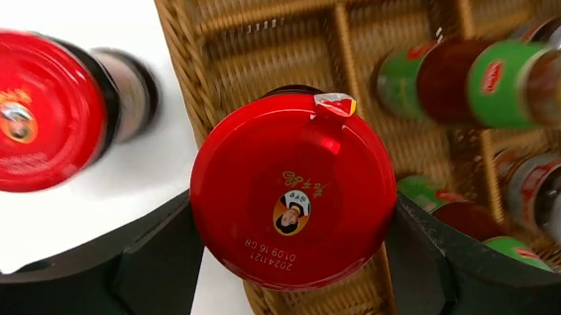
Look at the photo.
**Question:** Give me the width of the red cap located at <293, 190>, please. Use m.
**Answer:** 0.063

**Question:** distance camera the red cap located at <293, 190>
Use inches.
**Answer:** 4.6

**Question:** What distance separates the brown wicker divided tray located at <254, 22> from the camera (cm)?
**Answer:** 23.2

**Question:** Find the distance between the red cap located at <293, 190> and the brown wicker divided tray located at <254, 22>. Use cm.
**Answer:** 14.8

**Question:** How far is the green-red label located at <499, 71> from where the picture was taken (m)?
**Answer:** 0.166

